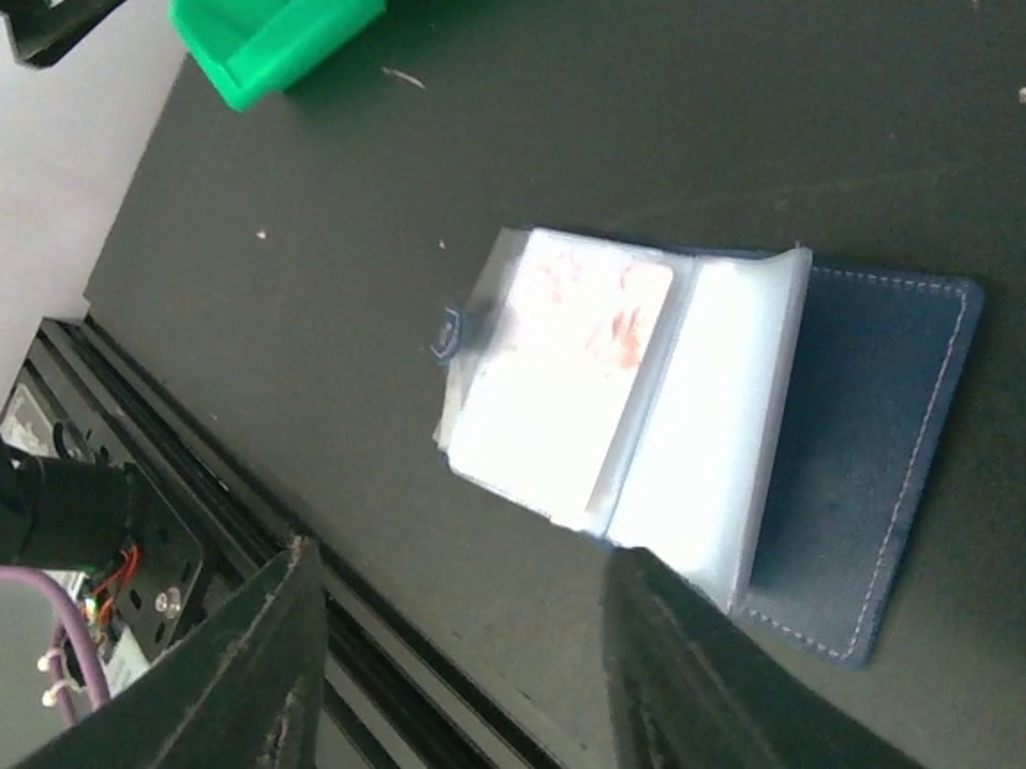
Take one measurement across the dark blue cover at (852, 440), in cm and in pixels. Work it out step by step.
True span ≈ 10.4 cm
Endpoints: (794, 638), (901, 274)
Apparent span = √((901 - 794)² + (638 - 274)²) = 379 px
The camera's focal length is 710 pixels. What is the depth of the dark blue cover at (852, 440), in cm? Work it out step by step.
Distance from the camera = focal length × true span / apparent span = 710 × 10.4 / 379 = 19.5 cm
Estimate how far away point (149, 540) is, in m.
0.39
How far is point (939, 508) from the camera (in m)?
0.17
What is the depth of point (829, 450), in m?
0.19
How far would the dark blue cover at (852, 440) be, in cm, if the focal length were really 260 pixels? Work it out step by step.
Distance from the camera = focal length × true span / apparent span = 260 × 10.4 / 379 = 7.1 cm
